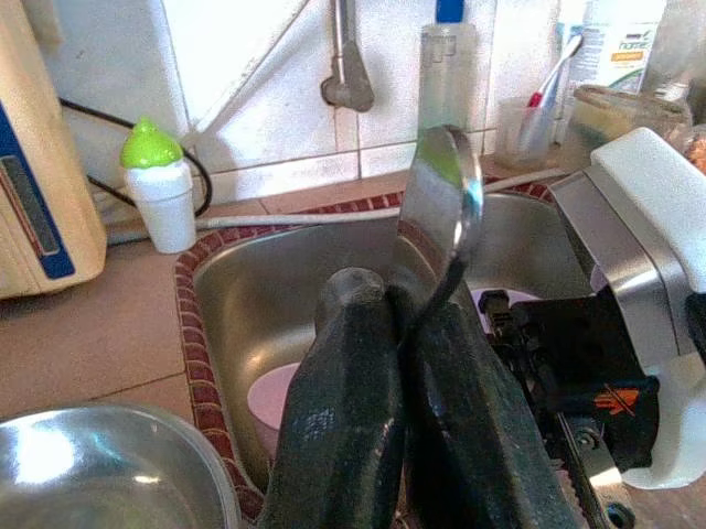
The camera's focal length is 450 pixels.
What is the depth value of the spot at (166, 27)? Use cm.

That's 41.9 cm.

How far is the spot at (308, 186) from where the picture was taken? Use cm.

Roughly 54.6 cm from the viewpoint.

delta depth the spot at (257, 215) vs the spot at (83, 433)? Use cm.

Something like 26.9 cm.

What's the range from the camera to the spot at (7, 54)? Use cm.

I'd say 26.4 cm.

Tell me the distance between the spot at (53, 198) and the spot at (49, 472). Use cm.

It's about 17.9 cm.

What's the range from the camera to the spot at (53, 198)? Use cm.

Its depth is about 29.7 cm.

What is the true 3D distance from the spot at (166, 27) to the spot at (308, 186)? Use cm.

22.0 cm or so.

